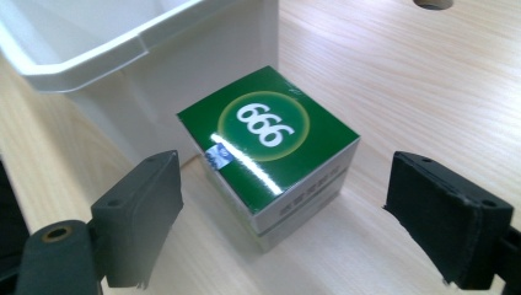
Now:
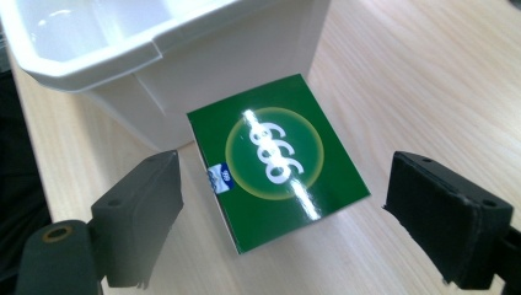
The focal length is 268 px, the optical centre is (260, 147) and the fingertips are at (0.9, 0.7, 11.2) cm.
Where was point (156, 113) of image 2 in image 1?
[143, 118]
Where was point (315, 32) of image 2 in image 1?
[273, 33]
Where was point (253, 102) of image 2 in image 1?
[235, 92]
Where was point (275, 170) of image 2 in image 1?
[268, 137]
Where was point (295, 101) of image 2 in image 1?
[273, 84]
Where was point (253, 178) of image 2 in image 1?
[249, 148]
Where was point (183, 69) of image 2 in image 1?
[167, 70]
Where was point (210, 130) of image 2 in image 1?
[201, 121]
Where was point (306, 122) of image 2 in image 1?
[286, 97]
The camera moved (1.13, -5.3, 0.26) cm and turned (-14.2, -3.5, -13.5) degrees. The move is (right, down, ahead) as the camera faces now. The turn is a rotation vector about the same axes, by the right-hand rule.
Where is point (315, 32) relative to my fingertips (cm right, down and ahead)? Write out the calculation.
Match in image 1: (273, 33)
Lens distortion: small
Corrected for the turn = (273, 33) rotated by (14.2, 3.5, 13.5) degrees = (332, -48)
Disparity in y = -48 − 32 = -80 px
Pixels from centre = -48 − 147 = -195 px
Depth = (focal length × move down − pixels from centre × move ahead) / disparity = (268 × (-5.3) − (-195) × 0.26) / (-80) = (-1420.4 − (-50.7)) / (-80) = -1369.7 / (-80) = 17.1 cm
Right of the camera = (x − centre x) × depth / focal length = (315 − 260) × 17.1 / 268 = 3.5 cm
Down from the camera = (y − centre y) × depth / focal length = (32 − 147) × 17.1 / 268 = -7.3 cm
From the fingertips = (right, down, depth) − fingertips = (3.5, -7.3, 17.1) − (0.9, 0.7, 11.2) = (2.6, -8.0, 5.9) cm
Would closing now pinch that exact spot? no
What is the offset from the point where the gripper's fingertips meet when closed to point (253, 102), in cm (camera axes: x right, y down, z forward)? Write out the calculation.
Match in image 1: (235, 92)
Lens distortion: small
Corrected for the turn = (235, 92) rotated by (14.2, 3.5, 13.5) degrees = (273, 15)
Disparity in y = 15 − 102 = -87 px
Pixels from centre = 15 − 147 = -132 px
Depth = (focal length × move down − pixels from centre × move ahead) / disparity = (268 × (-5.3) − (-132) × 0.26) / (-87) = (-1420.4 − (-34.32)) / (-87) = -1386.08 / (-87) = 15.9 cm
Right of the camera = (x − centre x) × depth / focal length = (253 − 260) × 15.9 / 268 = -0.4 cm
Down from the camera = (y − centre y) × depth / focal length = (102 − 147) × 15.9 / 268 = -2.7 cm
From the fingertips = (right, down, depth) − fingertips = (-0.4, -2.7, 15.9) − (0.9, 0.7, 11.2) = (-1.3, -3.4, 4.7) cm
Would closing now pinch that exact spot? no
